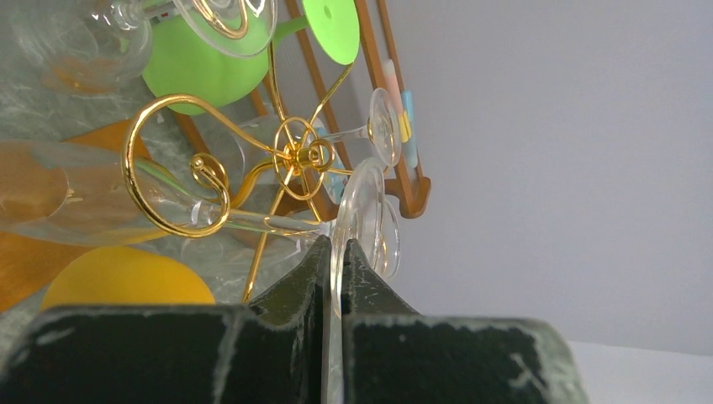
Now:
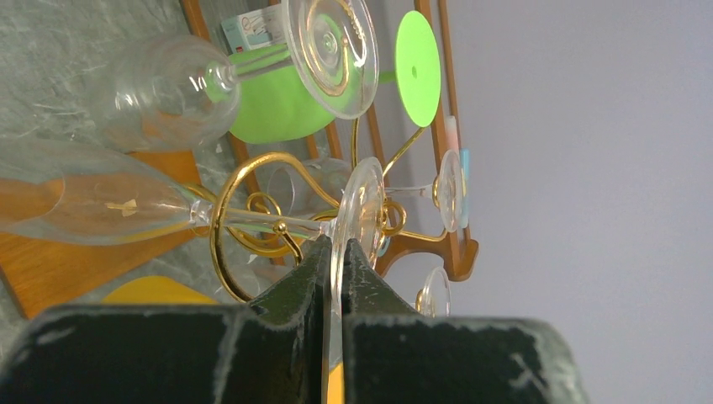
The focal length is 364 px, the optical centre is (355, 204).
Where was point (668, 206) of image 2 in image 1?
[594, 125]
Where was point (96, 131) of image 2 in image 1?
[21, 118]
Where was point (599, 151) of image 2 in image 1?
[532, 79]
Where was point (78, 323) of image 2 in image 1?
on the gripper
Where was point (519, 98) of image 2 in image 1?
[455, 34]
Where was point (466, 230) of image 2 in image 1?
[417, 169]
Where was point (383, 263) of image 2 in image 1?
hidden
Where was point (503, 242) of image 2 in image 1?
[453, 176]
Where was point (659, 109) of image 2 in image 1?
[582, 34]
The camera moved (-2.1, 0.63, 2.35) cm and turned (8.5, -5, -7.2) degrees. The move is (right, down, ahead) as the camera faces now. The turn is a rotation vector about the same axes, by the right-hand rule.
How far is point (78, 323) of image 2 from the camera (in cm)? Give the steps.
Match in image 1: it moves with the camera, so can't triangulate
Depth by eye ≈ 3.4 cm
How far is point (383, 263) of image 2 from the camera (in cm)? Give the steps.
Match in image 1: hidden, so can't triangulate
Depth by eye ≈ 62.4 cm
